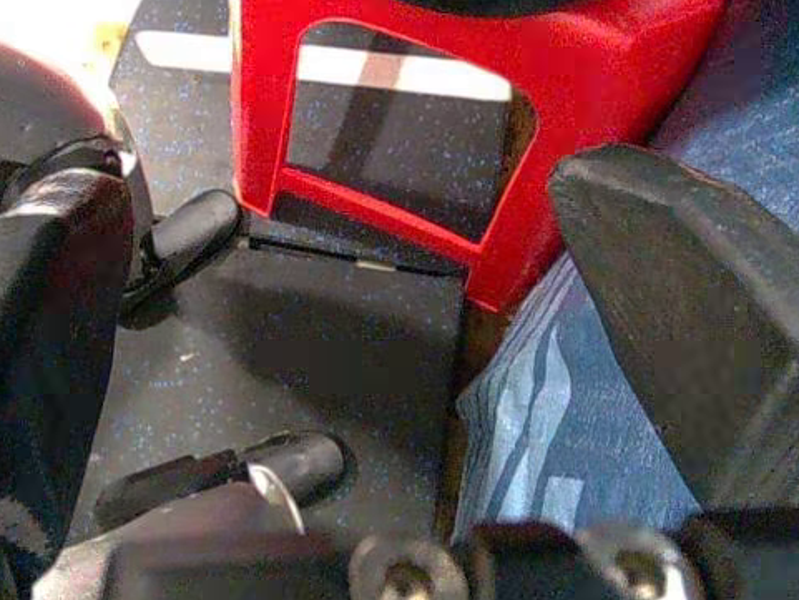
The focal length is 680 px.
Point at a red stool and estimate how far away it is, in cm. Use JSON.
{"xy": [602, 65], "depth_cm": 34.4}
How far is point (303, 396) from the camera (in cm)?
67.5
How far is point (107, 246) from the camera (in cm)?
8.7
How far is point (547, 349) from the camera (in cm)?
37.3
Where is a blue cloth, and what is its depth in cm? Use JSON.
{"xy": [565, 449], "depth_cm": 30.2}
